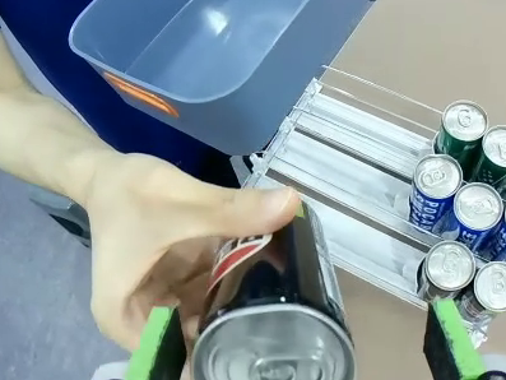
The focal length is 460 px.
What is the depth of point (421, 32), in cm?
71.9
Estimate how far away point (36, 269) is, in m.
1.613
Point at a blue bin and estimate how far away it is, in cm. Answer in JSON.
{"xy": [210, 35], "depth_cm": 45.5}
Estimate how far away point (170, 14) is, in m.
0.459
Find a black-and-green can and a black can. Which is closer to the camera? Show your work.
Black-and-green can: at (458, 139), depth ~ 48.2 cm
Black can: at (282, 321), depth ~ 14.9 cm
Comparison: 14.9 < 48.2
Closer: black can
